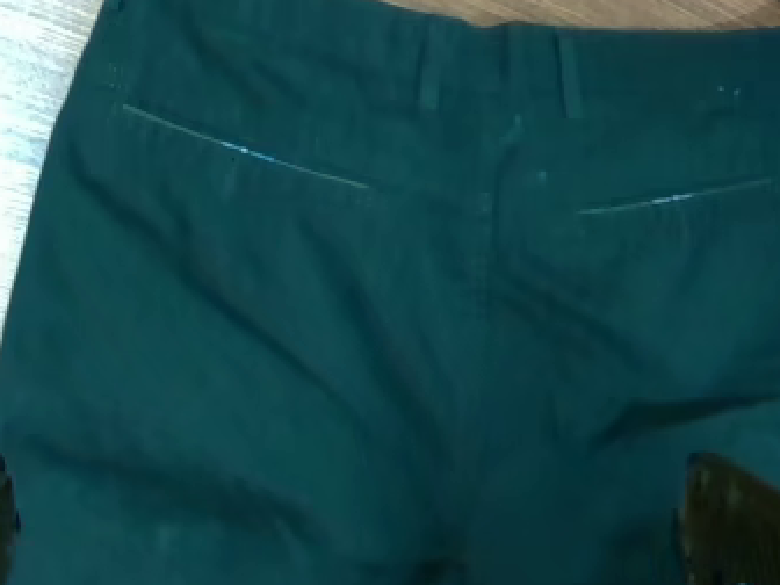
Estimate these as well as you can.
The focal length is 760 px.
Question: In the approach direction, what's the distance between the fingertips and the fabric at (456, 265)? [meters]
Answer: 0.279 m.

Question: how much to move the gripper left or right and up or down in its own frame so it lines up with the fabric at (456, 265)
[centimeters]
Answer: 5.5 cm right, 12.5 cm down.

